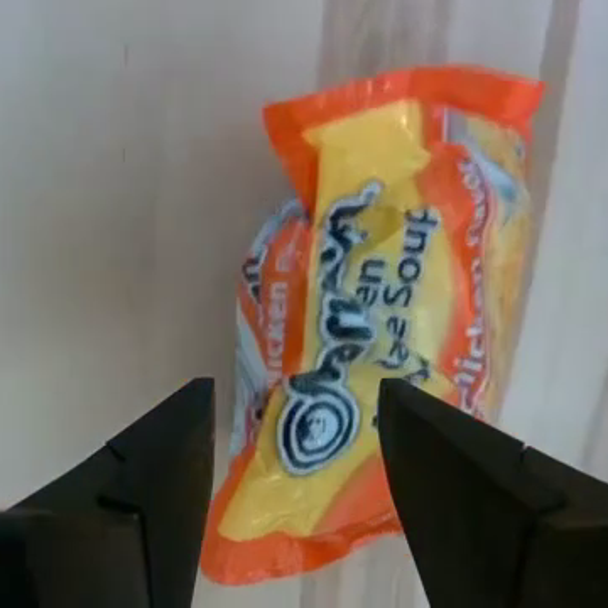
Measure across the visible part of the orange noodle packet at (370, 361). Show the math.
Physical size ≈ 12.3 cm
Opposite edges: (344, 557), (410, 68)
Apparent size = √((410 - 344)² + (557 - 68)²) = 493 px
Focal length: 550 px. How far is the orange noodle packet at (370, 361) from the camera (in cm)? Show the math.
Distance = focal length · physical size / apparent size = 550 · 12.3 / 493 = 13.7 cm
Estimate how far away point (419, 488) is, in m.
0.086
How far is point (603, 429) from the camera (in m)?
0.260
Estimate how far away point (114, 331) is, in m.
0.139
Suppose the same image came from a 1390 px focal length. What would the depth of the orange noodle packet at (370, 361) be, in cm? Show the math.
Distance = focal length · physical size / apparent size = 1390 · 12.3 / 493 = 34.7 cm
